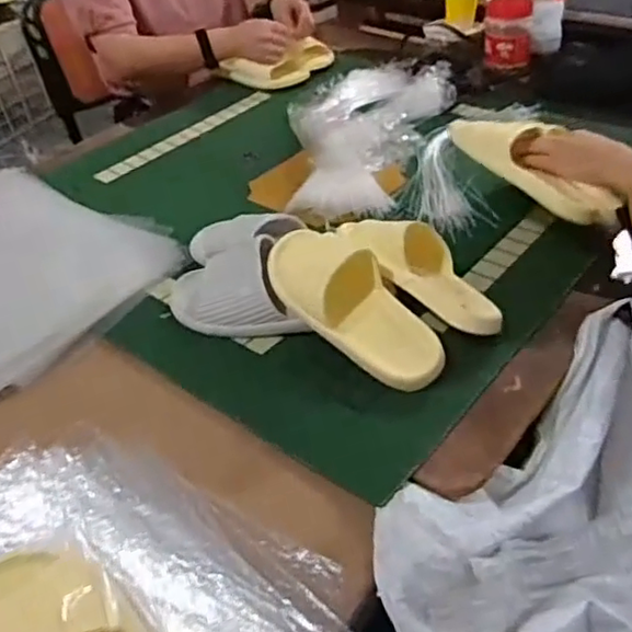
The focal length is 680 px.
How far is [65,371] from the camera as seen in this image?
856 millimetres

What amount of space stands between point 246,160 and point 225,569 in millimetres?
859

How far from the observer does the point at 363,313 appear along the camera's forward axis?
30.80 inches

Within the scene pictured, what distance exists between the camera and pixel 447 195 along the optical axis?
1.066 meters

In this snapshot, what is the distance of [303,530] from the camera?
2.099ft

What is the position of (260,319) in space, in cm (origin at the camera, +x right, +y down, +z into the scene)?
(-6.8, 0.4, 85.1)

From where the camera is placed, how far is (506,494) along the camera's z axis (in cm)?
69.5

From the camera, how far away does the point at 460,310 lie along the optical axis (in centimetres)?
79.5

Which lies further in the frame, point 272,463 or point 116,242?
point 116,242

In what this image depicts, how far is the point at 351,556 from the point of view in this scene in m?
0.619

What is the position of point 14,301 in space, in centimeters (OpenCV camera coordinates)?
(-41.3, -2.0, 96.8)

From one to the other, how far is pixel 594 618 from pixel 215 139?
3.431 ft

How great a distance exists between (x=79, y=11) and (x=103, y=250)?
0.709 m

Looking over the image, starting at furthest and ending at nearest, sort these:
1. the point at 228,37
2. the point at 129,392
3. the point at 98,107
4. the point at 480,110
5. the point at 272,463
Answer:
the point at 98,107
the point at 228,37
the point at 480,110
the point at 129,392
the point at 272,463

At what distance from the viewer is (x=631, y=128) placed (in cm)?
119.6

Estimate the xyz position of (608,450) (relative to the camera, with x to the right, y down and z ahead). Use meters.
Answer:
(0.367, 0.169, 0.837)

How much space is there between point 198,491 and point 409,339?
278mm

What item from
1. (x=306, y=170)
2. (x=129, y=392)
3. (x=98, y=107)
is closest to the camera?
(x=129, y=392)

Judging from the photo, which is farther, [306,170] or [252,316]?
[306,170]

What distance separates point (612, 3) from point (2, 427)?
1.568m

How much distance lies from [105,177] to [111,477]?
0.678 metres

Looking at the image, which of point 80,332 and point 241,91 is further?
point 241,91

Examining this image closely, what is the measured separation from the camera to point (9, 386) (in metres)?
0.849
